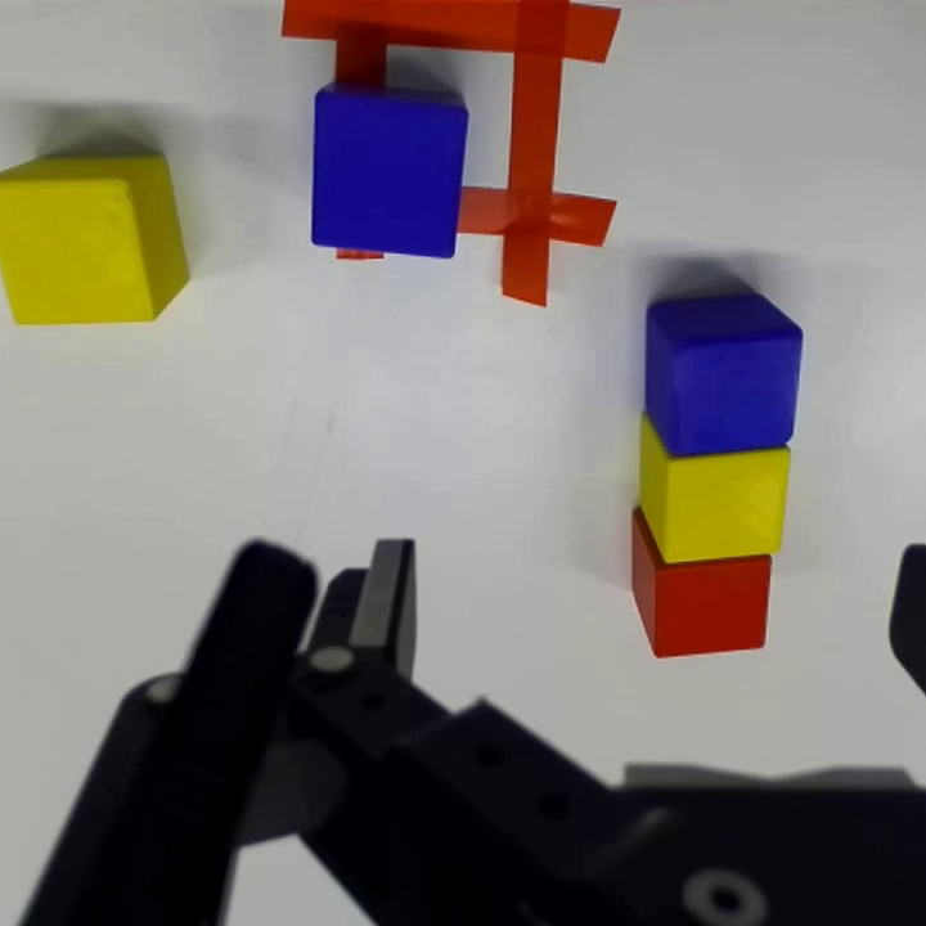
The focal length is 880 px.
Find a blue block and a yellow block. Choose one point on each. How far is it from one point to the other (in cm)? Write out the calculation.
Blue block: at (392, 133), depth ≈ 28.5 cm
Yellow block: at (77, 210), depth ≈ 29.2 cm
Gap in the image plane ≈ 10.7 cm
Depth gap = 29.2 - 28.5 = 0.7 cm
Straight-line distance = sqrt(gap in the image plane^2 + depth gap^2) = sqrt(10.7^2 + 0.7^2) = 10.7 cm
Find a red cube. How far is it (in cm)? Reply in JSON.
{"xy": [701, 599], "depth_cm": 37.9}
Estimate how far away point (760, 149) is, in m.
0.343
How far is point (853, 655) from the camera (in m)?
0.462
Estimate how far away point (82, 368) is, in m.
0.369
